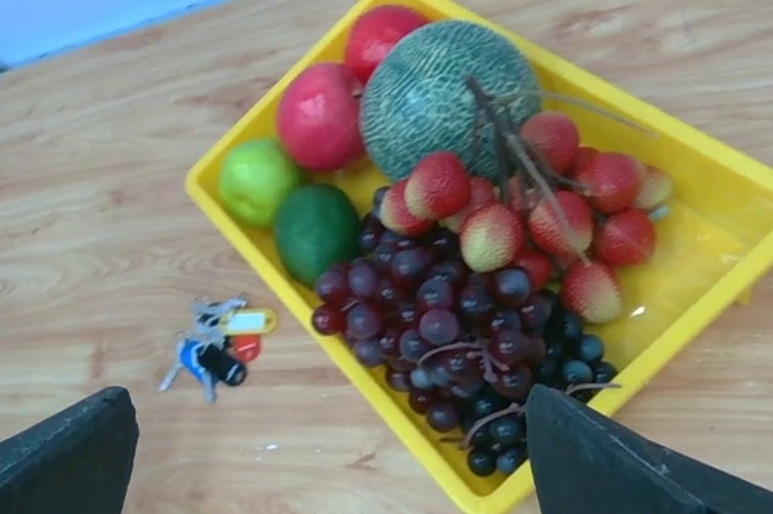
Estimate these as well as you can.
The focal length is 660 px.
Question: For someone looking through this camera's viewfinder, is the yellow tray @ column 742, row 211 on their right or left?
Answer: right

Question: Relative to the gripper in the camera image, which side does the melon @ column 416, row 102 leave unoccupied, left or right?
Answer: left

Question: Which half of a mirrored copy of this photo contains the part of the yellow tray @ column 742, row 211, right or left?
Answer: left

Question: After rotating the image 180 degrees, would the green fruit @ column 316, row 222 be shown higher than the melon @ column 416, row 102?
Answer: yes

